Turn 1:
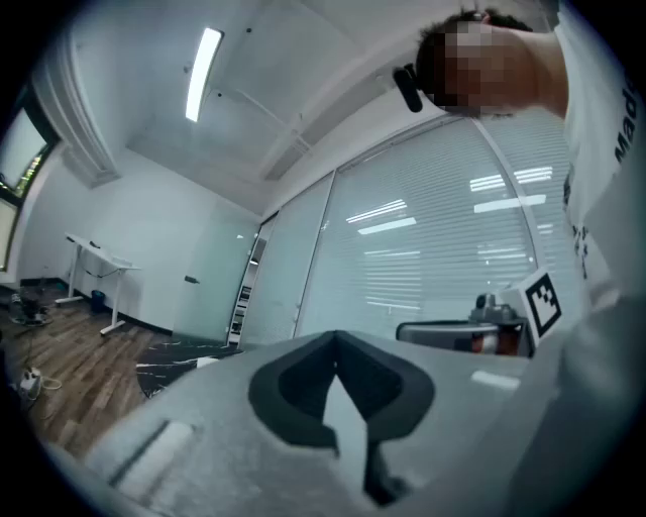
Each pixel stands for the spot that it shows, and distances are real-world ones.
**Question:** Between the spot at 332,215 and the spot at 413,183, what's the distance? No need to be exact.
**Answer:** As the crow flies, the spot at 332,215 to the spot at 413,183 is 0.57 m.

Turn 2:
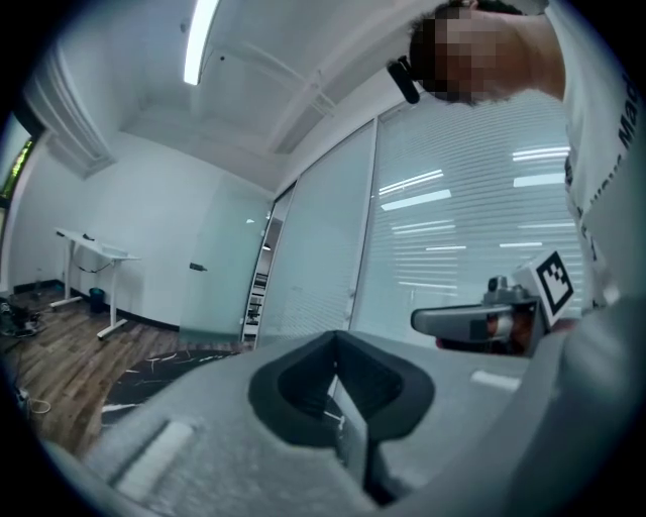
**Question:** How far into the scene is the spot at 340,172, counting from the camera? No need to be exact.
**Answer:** The spot at 340,172 is at a depth of 0.99 m.

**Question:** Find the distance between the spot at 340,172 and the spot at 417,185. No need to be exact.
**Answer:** The straight-line distance between the spot at 340,172 and the spot at 417,185 is 0.61 m.

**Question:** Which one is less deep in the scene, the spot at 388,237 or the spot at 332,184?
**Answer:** In the depth comparison of the spot at 388,237 and the spot at 332,184, the closer one is the spot at 388,237.

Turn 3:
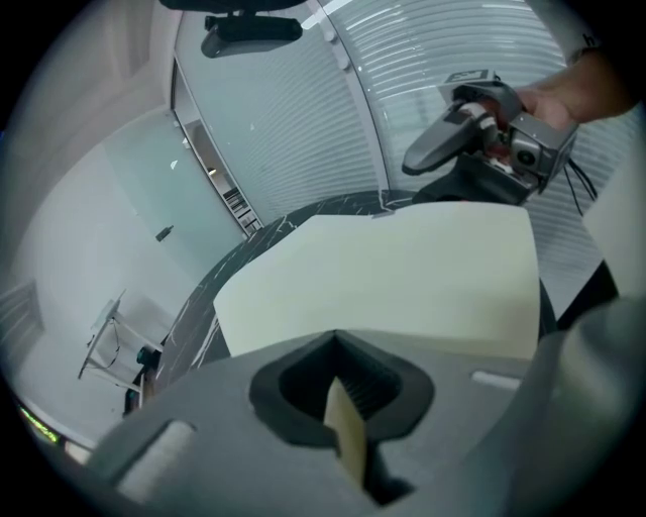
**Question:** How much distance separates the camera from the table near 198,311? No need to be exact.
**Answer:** The depth of the table near 198,311 is 0.32 m.

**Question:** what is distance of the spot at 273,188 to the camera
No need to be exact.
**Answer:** Seen from the camera, the spot at 273,188 lies at a depth of 0.83 m.

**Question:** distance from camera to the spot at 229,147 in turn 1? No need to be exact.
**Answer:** The distance between the lens and the spot at 229,147 in turn 1 is 2.27 m.

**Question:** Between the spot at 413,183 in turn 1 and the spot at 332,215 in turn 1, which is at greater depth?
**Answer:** Of the spot at 413,183 in turn 1 and the spot at 332,215 in turn 1, the one sitting further away is the spot at 332,215 in turn 1.

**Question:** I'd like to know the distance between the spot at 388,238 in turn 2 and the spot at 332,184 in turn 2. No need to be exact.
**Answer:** Straight-line distance, the spot at 388,238 in turn 2 to the spot at 332,184 in turn 2: 0.66 m.

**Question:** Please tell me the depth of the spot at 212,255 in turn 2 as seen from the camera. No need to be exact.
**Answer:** The spot at 212,255 in turn 2 lies at roughly 1.75 m from the camera.

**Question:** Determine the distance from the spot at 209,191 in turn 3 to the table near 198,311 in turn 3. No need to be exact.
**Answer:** The Euclidean distance from the spot at 209,191 in turn 3 to the table near 198,311 in turn 3 measures 1.87 m.

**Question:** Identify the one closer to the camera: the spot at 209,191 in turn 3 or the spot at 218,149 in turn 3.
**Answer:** Comparing the spot at 209,191 in turn 3 and the spot at 218,149 in turn 3, the smaller distance from the camera belongs to the spot at 218,149 in turn 3.

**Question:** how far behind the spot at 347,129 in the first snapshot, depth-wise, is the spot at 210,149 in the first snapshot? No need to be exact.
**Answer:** How much farther the spot at 210,149 in the first snapshot is than the spot at 347,129 in the first snapshot from the camera: 0.74 m.

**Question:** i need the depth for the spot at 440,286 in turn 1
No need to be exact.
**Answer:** The estimated depth of the spot at 440,286 in turn 1 from the camera is 0.46 m.

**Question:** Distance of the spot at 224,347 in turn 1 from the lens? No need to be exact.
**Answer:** As far as I can tell, the spot at 224,347 in turn 1 is 0.92 m from the camera.

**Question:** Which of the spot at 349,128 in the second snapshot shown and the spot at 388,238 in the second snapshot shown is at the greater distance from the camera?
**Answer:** Of the spot at 349,128 in the second snapshot shown and the spot at 388,238 in the second snapshot shown, the more remote from the camera is the spot at 349,128 in the second snapshot shown.

